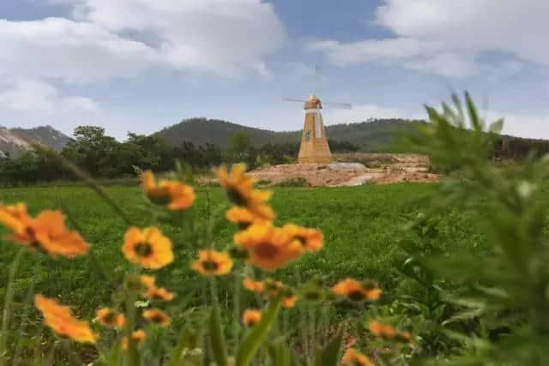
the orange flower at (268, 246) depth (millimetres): 570
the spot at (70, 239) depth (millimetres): 569
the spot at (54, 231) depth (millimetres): 569
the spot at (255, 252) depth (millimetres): 569
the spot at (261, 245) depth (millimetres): 569
